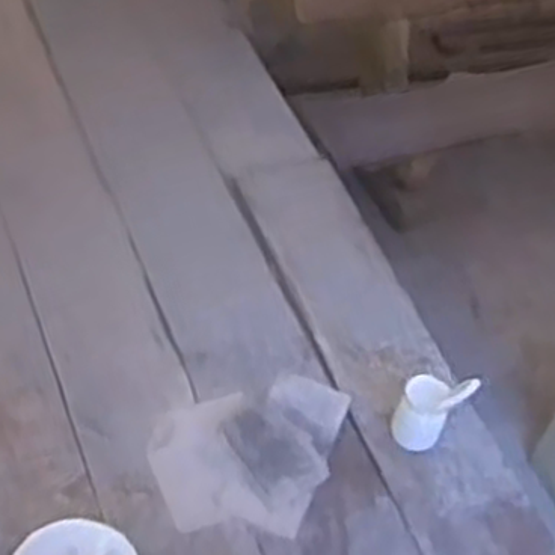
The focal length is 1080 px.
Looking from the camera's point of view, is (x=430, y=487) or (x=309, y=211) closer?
(x=430, y=487)

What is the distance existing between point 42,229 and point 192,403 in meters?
0.498

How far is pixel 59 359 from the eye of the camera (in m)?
1.773

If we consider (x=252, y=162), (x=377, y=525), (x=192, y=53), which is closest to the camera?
(x=377, y=525)

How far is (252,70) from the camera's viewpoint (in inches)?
91.69

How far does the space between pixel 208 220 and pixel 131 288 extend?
22.5 centimetres

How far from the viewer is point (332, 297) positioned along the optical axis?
1948 mm

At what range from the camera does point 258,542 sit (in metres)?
1.557

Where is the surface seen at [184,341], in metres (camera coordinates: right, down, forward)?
(-0.157, 0.108, 1.817)

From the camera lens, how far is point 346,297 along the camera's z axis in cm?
195.4

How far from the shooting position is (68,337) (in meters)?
1.809

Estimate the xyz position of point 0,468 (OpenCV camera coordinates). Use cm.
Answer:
(-42.0, 29.1, 161.0)

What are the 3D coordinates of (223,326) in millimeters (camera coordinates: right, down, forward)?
(-92, 83, 1843)

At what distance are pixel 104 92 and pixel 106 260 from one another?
1.755 feet

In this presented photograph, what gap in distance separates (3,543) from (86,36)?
1605mm

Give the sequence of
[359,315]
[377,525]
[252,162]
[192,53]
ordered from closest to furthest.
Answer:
1. [377,525]
2. [359,315]
3. [252,162]
4. [192,53]

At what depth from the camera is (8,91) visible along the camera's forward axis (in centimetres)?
226.8

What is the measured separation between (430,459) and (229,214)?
60.2 centimetres

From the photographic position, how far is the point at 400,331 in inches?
75.24

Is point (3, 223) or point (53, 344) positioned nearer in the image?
point (53, 344)

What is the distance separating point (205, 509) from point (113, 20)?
1582mm

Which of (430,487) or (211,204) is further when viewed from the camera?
(211,204)

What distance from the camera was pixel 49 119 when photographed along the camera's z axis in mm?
2242
